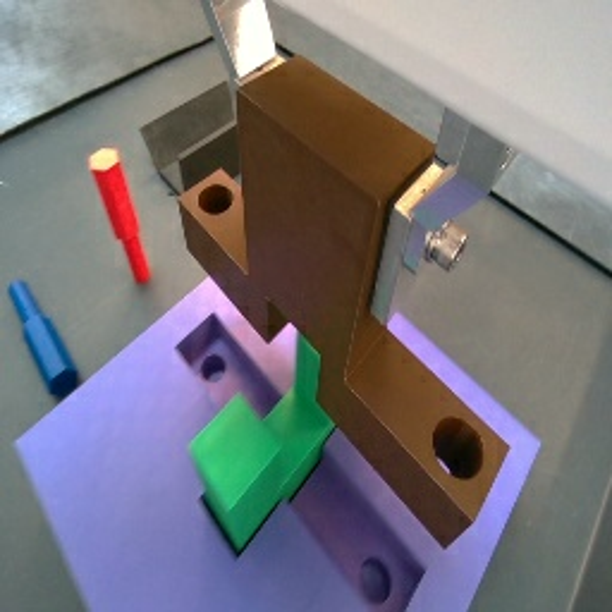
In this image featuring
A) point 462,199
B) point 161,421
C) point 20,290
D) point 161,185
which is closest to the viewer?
point 462,199

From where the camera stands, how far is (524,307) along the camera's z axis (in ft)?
1.165

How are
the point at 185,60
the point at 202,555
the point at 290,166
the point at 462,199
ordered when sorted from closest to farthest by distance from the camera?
the point at 462,199 < the point at 290,166 < the point at 202,555 < the point at 185,60

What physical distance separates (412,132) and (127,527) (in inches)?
7.98

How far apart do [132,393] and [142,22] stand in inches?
18.50

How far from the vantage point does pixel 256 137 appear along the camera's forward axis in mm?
135

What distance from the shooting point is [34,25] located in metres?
0.465

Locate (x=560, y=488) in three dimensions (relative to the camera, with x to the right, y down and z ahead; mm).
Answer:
(194, 100, 274)

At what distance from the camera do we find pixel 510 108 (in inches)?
2.39

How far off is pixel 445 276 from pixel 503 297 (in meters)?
0.055

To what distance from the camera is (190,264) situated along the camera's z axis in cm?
36.7

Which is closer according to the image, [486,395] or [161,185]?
[486,395]

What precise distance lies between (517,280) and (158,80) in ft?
1.644

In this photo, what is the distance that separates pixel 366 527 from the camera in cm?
22.6

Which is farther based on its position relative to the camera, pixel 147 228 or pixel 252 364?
pixel 147 228

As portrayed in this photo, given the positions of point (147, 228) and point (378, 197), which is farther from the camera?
point (147, 228)

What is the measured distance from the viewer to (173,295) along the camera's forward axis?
34.8 cm

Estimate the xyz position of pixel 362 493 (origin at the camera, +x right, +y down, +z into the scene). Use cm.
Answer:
(3.7, 8.1, 21.8)

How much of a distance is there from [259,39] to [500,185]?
14.70 inches

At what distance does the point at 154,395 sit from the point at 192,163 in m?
0.208

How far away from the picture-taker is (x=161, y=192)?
416mm

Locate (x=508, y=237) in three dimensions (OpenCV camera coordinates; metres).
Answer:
(0.224, -0.057, 0.399)

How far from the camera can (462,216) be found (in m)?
0.413
